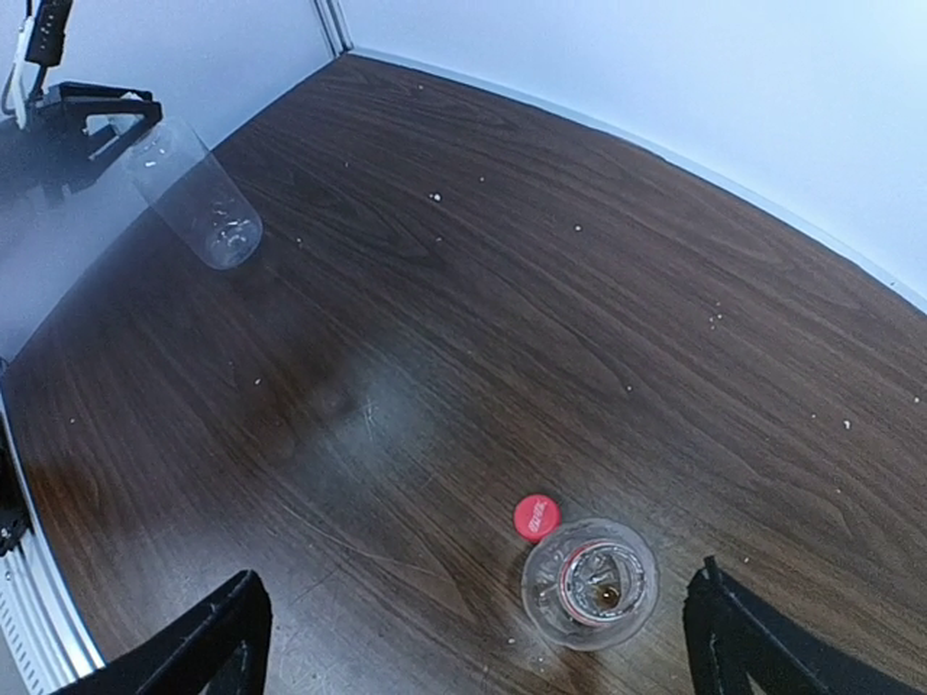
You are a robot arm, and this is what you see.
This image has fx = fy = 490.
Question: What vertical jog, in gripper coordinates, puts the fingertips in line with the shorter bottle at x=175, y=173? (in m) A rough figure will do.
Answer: up by 0.08 m

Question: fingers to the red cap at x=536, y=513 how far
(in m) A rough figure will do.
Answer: ~0.21 m

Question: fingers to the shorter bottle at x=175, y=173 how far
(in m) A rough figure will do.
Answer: ~0.37 m

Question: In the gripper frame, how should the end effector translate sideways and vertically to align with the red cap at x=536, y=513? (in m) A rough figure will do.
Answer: right by 0.04 m, then down by 0.13 m

